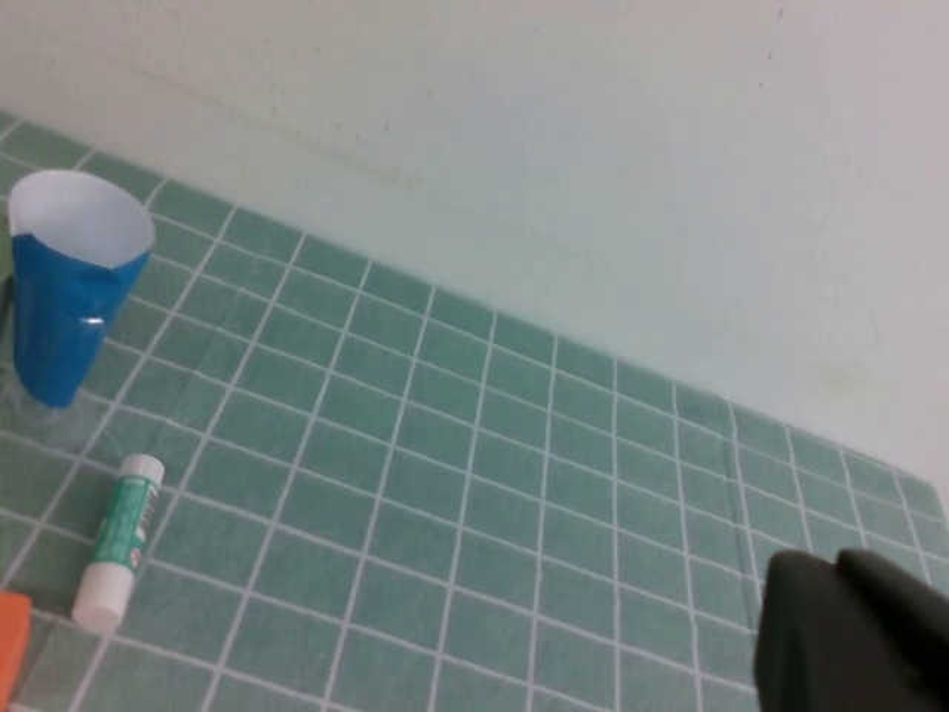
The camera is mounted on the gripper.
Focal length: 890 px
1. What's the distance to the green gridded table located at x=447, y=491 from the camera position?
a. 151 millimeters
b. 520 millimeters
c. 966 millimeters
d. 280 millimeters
b
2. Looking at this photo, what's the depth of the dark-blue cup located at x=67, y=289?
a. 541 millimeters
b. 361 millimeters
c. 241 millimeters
b
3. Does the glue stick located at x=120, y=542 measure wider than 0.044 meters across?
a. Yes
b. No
b
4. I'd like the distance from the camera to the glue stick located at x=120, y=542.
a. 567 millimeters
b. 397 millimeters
b
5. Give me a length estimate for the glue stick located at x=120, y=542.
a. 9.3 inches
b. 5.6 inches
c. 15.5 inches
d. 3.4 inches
d
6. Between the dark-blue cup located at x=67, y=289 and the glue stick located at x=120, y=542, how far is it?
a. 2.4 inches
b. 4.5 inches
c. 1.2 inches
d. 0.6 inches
b
